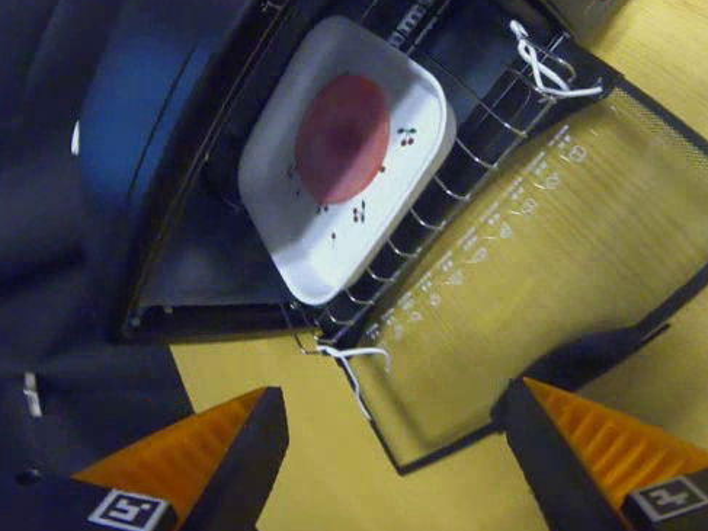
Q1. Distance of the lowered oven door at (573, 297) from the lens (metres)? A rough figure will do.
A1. Roughly 0.24 metres.

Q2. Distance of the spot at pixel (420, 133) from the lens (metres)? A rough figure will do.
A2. Roughly 0.21 metres.

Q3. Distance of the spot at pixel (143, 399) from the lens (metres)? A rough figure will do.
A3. Roughly 0.85 metres.

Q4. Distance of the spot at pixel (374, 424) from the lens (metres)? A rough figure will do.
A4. Roughly 0.36 metres.

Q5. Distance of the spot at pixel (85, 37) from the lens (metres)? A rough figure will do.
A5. Roughly 0.51 metres.

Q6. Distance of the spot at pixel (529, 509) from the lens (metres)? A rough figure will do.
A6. Roughly 0.26 metres.

